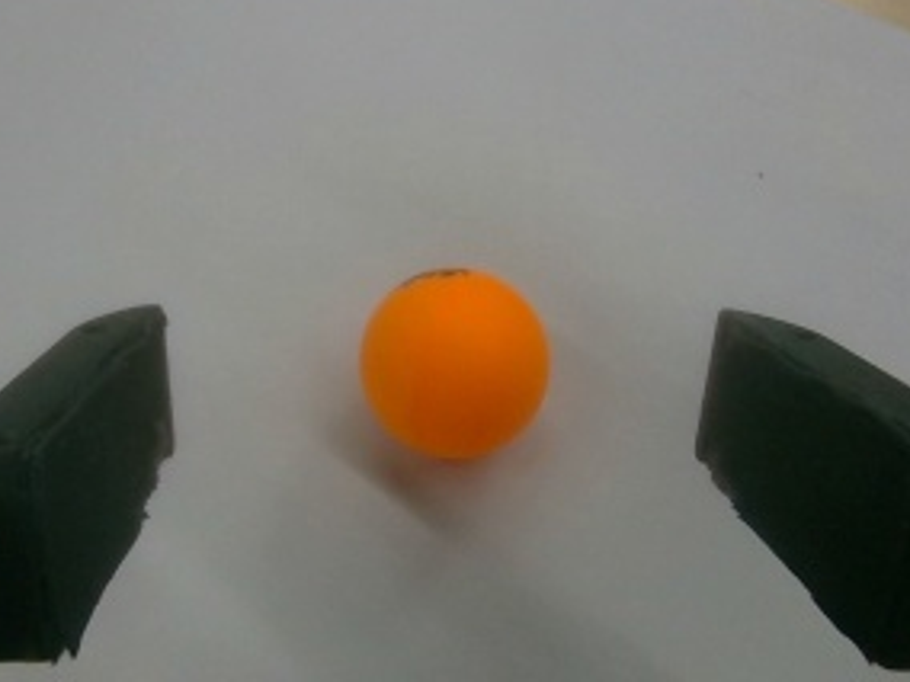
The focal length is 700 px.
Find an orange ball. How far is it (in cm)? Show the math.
Pixel: (453, 337)
Edge pixels: (455, 270), (455, 456)
Span in the image = 456 - 270 = 186 px
True span ≈ 3.8 cm
Depth = focal length · true span / span in the image = 700 · 3.8 / 186 = 14.3 cm
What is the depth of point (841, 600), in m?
0.074
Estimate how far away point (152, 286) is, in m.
0.186
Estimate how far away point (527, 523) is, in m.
0.154
